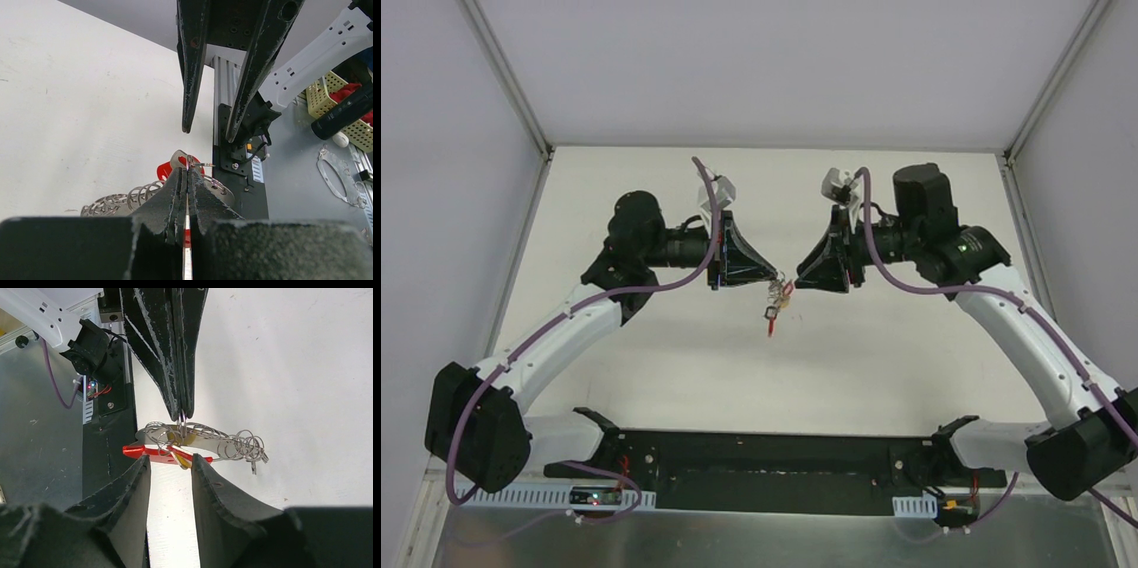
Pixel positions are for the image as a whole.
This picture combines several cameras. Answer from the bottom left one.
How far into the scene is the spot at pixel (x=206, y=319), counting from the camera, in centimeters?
56.2 centimeters

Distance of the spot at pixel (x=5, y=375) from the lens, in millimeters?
738 millimeters

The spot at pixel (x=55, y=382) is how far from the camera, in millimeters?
651 millimeters

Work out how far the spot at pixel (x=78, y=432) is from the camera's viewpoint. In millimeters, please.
561 millimeters

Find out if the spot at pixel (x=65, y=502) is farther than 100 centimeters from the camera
no

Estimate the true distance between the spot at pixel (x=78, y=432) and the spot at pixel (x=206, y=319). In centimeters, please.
38.4 centimeters

